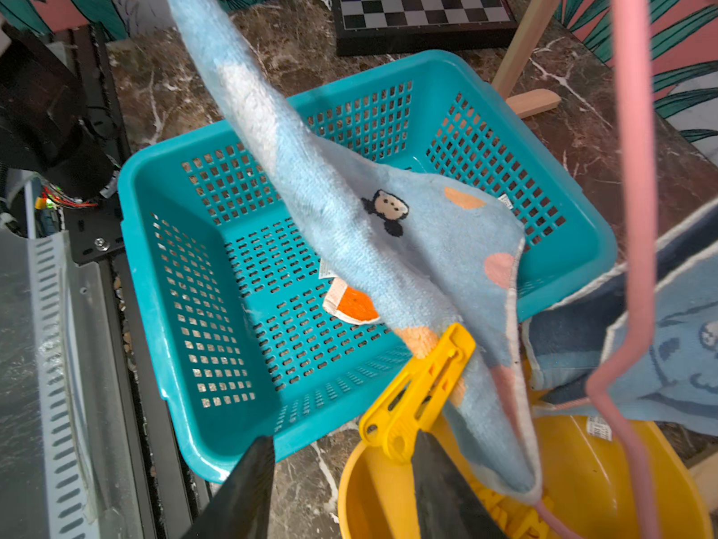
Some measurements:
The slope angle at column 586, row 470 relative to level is 2°.
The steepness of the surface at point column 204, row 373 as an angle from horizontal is 77°.
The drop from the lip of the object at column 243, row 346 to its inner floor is 0.105 metres.
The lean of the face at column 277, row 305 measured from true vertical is 89°.
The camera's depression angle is 66°.
